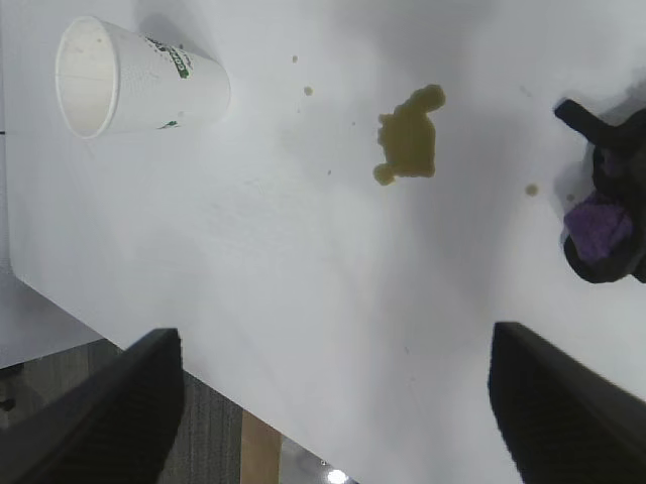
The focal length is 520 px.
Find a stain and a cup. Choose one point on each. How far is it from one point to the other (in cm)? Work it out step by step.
Stain: at (407, 133), depth ≈ 34.8 cm
Cup: at (124, 81), depth ≈ 34.3 cm
Gap in the image plane ≈ 19.0 cm
Depth gap = 34.8 - 34.3 = 0.5 cm
Straight-line distance = √(gap in the image plane² + depth gap²) = √(19.0² + 0.5²) = 19.0 cm
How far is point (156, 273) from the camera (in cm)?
53.3
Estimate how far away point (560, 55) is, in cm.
28.2
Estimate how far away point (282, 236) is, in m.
0.426
